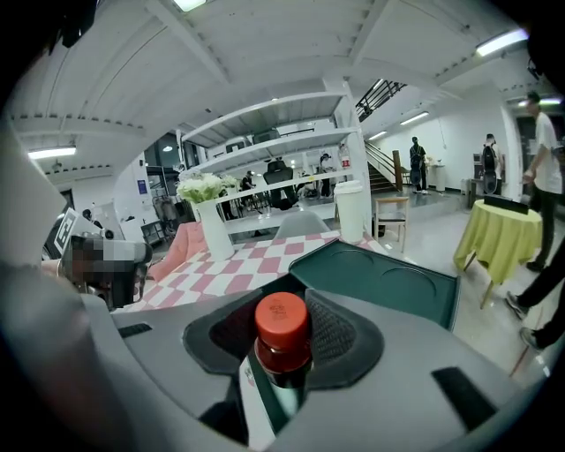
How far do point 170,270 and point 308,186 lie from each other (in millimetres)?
5936

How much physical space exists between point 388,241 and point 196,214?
104.06 inches

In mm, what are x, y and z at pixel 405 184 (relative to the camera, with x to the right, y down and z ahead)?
(4380, -1445, 3752)

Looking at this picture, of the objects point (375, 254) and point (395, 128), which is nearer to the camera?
point (375, 254)

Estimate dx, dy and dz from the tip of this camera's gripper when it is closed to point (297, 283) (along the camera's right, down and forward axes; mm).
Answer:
(32, 66, 147)

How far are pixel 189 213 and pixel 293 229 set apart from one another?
5.897 metres

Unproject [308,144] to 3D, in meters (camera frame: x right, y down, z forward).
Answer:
(0.278, -0.959, 1.436)

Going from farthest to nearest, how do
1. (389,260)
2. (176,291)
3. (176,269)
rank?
(176,269) → (176,291) → (389,260)

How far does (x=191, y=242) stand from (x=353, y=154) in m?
2.215

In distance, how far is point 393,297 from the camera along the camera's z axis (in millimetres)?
130

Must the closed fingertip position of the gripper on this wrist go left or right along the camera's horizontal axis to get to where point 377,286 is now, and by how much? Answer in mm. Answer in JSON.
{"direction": "right", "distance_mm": 136}

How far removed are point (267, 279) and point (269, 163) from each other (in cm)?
220.8

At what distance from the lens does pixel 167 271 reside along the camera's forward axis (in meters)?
1.049

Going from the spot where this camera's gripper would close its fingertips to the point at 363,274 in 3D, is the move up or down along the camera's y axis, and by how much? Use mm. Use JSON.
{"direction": "down", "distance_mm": 26}

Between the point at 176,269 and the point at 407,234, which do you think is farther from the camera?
the point at 407,234

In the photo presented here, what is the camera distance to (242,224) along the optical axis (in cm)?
168.8

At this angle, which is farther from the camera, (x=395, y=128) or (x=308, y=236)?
(x=395, y=128)

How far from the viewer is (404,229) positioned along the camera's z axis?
4.139ft

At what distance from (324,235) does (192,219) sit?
20.414ft

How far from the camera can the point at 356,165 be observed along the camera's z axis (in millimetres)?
1423

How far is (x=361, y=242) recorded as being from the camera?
402mm

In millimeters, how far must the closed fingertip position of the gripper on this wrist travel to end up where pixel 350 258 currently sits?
178

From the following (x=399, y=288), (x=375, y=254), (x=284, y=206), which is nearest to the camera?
(x=399, y=288)

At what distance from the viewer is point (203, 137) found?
4.429 ft

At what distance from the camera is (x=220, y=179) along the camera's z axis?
0.438 metres

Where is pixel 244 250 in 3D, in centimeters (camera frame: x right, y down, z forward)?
(-17.1, 10.9, 54.6)

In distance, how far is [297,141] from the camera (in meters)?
1.247
